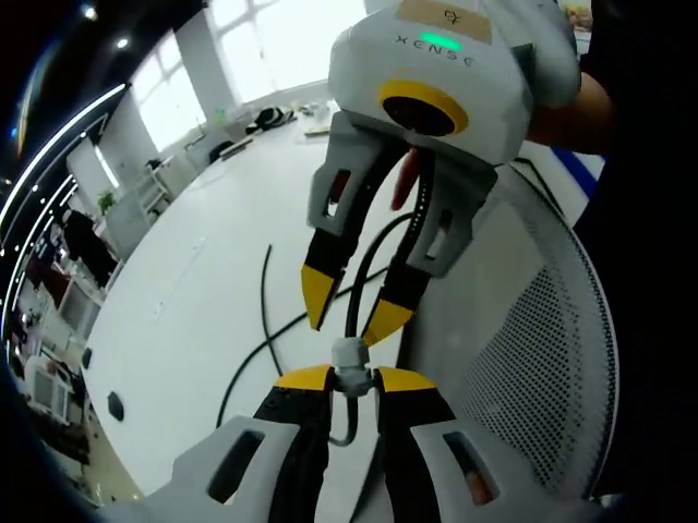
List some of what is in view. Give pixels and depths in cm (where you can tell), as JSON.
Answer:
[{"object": "black cable", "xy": [361, 280]}, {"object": "white table", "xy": [185, 295], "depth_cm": 45.8}, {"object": "small grey cable gland", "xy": [351, 364]}]

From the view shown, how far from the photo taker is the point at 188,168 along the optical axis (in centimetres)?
247.2

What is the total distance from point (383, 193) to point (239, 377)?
0.499 metres

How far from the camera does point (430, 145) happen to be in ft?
0.287

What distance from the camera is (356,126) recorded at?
0.098 meters

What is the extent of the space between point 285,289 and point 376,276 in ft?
0.555

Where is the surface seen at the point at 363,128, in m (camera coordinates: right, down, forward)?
(0.005, -0.064, 0.097)

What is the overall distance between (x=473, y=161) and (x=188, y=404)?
0.510 m

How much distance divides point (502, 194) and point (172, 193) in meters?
3.504

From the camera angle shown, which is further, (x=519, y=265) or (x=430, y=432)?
(x=519, y=265)

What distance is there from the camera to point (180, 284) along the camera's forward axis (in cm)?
49.0

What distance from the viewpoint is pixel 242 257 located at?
497mm

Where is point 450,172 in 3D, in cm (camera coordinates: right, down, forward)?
(4.5, -4.2, 9.4)

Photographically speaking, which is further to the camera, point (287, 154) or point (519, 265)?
point (287, 154)

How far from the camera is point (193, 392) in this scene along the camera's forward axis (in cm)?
30.1

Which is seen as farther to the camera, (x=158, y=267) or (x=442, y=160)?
(x=158, y=267)

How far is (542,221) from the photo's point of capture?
0.138 metres

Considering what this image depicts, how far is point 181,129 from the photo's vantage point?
217.4 cm
